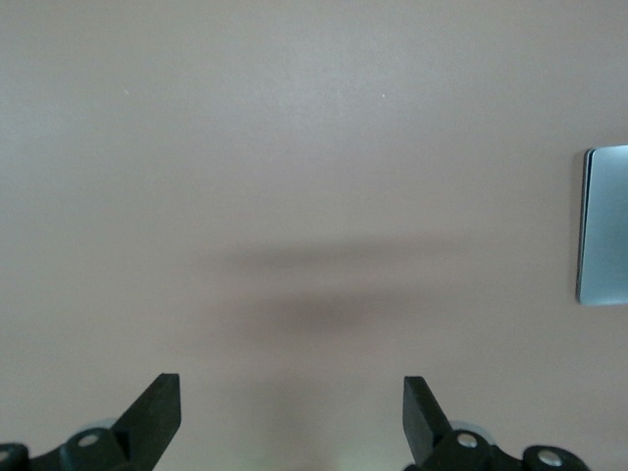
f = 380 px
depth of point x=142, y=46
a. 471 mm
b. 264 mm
a
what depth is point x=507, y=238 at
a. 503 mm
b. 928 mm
a
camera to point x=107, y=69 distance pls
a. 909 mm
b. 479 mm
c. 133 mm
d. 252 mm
b
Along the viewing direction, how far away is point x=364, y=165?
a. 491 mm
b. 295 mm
a
